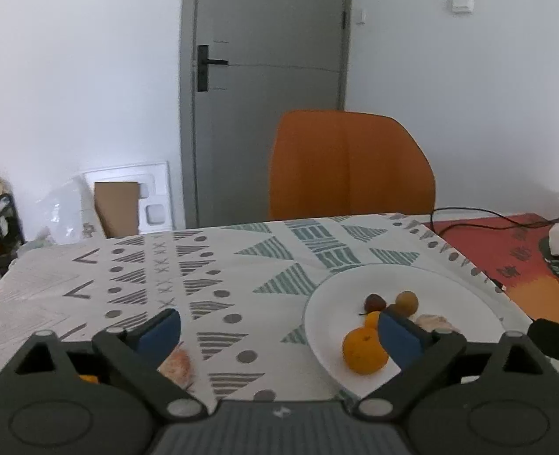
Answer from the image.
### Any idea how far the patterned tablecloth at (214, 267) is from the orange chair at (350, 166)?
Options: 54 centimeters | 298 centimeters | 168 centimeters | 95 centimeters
54 centimeters

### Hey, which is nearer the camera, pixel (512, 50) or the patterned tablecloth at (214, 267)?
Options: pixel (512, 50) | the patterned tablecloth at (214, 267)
the patterned tablecloth at (214, 267)

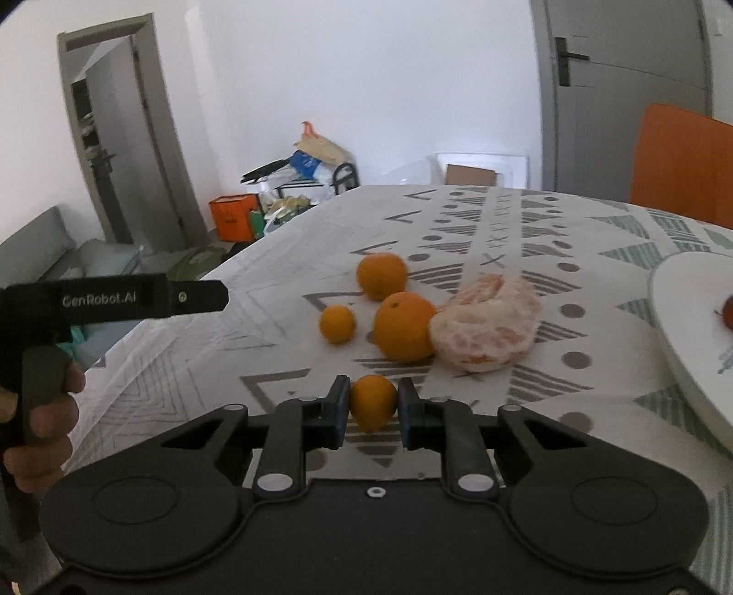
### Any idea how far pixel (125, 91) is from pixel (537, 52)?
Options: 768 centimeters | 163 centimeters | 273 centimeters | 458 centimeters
273 centimeters

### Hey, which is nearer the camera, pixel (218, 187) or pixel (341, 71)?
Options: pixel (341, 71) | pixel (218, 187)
pixel (341, 71)

